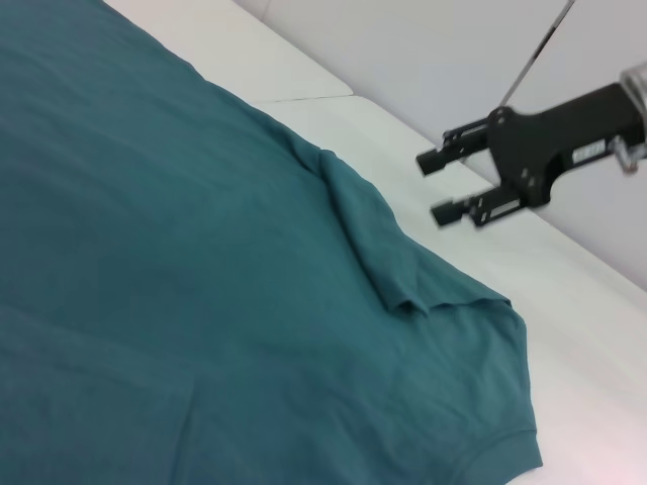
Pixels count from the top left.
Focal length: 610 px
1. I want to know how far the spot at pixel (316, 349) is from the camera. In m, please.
I'd say 0.373 m.
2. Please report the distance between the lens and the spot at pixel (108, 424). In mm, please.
Roughly 267 mm.
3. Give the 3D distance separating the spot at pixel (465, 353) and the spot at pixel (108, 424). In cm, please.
Approximately 26.7 cm.
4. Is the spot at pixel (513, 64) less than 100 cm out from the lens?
Yes
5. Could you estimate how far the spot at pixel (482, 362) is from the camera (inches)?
It's about 17.6 in away.
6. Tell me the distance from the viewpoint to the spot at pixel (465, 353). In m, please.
Looks like 0.447 m.
